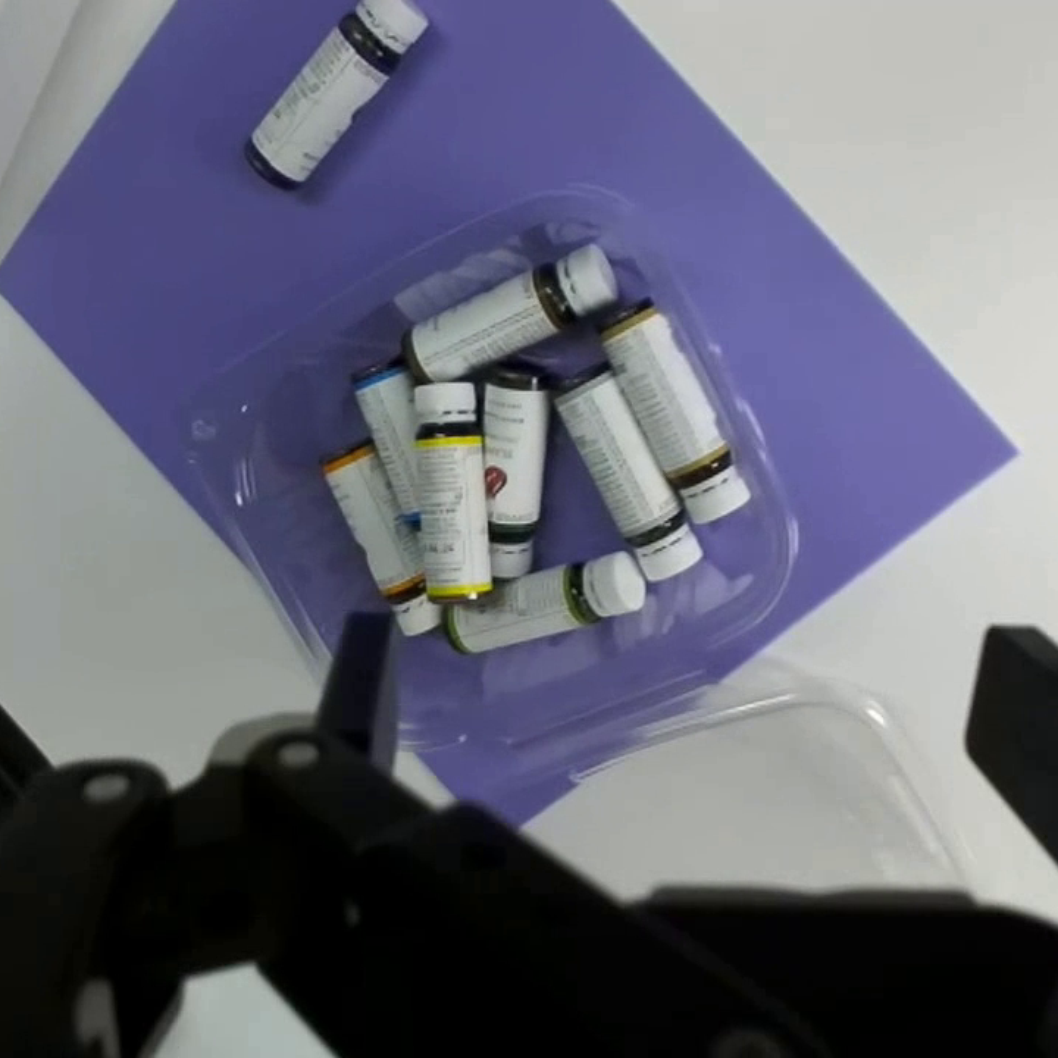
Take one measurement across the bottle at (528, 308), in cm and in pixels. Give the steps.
Physical size ≈ 7.9 cm
Edge pixels: (411, 365), (612, 269)
Size in pixels = √((612 − 411)² + (365 − 269)²) = 223 px
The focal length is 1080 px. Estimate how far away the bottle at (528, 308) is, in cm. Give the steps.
Distance from the camera = focal length × physical size ÷ size in pixels = 1080 × 7.9 ÷ 223 = 38.3 cm
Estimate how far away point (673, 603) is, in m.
0.409
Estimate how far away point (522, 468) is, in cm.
38.9
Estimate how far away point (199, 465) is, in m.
0.458
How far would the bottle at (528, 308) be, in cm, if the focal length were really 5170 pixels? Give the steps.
Distance from the camera = focal length × physical size ÷ size in pixels = 5170 × 7.9 ÷ 223 = 183.2 cm
